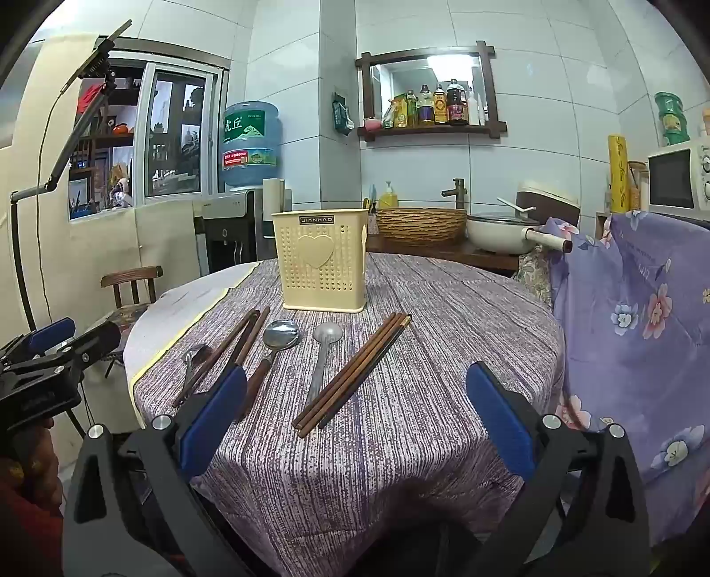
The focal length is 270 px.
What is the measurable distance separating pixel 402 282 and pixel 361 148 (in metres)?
1.115

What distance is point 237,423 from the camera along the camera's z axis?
0.190 m

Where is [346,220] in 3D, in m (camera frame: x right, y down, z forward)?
(-0.014, -0.093, 0.376)

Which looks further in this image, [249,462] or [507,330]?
[507,330]

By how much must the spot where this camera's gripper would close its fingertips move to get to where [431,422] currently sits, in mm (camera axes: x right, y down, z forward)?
(60, 72, 64)

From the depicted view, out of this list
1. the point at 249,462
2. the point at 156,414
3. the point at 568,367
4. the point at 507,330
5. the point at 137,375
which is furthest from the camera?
the point at 568,367

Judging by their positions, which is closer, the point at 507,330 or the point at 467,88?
the point at 507,330

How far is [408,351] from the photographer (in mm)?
304

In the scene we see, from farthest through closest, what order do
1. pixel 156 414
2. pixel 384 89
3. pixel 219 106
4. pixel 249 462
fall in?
pixel 384 89 > pixel 219 106 > pixel 156 414 > pixel 249 462

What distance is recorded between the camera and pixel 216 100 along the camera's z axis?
101.6cm

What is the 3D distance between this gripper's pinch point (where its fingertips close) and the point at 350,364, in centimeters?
15.6

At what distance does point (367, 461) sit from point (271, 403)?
0.337 ft

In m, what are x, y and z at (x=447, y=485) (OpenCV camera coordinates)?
(0.077, 0.167, 0.175)

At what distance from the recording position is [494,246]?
827 millimetres

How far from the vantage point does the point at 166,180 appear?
957 millimetres

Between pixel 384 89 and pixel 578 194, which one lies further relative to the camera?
pixel 384 89

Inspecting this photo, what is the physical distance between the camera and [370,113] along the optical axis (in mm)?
1274

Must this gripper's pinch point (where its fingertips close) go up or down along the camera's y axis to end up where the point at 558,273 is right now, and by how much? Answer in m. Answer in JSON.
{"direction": "up", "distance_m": 0.078}

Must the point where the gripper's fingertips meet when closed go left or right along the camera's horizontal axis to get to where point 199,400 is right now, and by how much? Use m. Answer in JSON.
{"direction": "left", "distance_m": 0.054}

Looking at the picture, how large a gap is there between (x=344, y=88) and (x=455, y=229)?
937 mm

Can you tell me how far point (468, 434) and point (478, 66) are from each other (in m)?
1.571

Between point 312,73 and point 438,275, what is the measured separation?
3.555 feet

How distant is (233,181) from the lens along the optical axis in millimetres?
1035

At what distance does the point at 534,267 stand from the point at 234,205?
1.119m

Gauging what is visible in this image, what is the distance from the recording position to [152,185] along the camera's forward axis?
89.1 cm

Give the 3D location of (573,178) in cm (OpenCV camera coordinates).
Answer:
(105.1, -52.3, 93.3)

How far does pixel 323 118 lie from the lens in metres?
1.047
